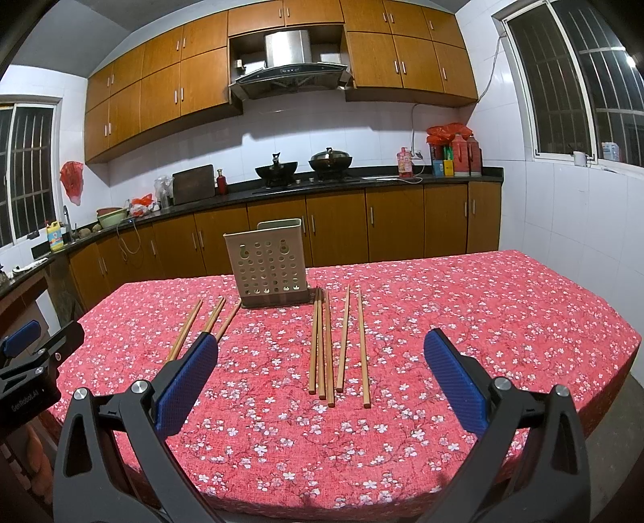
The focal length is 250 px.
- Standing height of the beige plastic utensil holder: 0.141 metres
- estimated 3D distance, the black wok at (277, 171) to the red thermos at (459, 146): 1.434 metres
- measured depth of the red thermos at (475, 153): 1.656 metres
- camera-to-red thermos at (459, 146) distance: 1.607 metres
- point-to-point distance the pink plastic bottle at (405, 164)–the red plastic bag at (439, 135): 0.433 metres
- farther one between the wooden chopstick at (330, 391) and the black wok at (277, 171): the black wok
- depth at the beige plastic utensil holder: 0.419 metres
